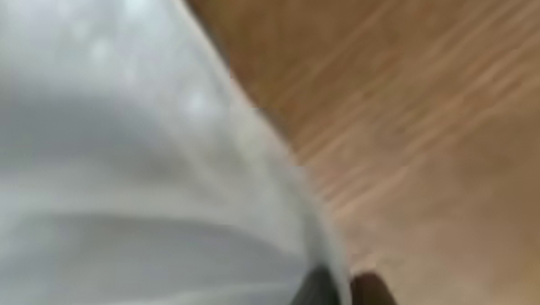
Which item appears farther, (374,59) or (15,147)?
(15,147)

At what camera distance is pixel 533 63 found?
0.322 ft

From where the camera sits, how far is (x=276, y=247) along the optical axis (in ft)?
0.435

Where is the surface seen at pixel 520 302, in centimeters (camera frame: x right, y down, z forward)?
(6.1, 3.6, 14.1)

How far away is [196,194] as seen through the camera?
12.7 centimetres

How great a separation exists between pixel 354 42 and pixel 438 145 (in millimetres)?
28

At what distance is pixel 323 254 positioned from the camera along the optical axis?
13.6cm

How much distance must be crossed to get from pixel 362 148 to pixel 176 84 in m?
0.038

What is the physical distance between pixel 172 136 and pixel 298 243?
3.6 centimetres

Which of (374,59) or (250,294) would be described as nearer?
(374,59)

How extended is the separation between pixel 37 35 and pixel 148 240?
51 millimetres

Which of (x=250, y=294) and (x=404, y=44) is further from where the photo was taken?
(x=250, y=294)

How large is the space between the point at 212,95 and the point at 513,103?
5.6cm

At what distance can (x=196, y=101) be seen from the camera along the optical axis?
113 millimetres

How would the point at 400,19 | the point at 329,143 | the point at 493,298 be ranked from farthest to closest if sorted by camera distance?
the point at 493,298, the point at 329,143, the point at 400,19

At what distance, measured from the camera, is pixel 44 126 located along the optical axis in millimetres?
122

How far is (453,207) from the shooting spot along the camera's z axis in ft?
0.407

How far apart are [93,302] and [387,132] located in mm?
84

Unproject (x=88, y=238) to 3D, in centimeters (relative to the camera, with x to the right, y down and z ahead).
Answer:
(-4.0, 1.9, 14.0)

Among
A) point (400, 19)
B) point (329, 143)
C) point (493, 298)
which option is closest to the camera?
point (400, 19)

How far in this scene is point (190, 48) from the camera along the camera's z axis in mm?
106

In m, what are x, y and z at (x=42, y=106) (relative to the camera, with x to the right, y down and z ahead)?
(-0.043, -0.009, 0.119)

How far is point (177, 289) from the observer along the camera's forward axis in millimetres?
145
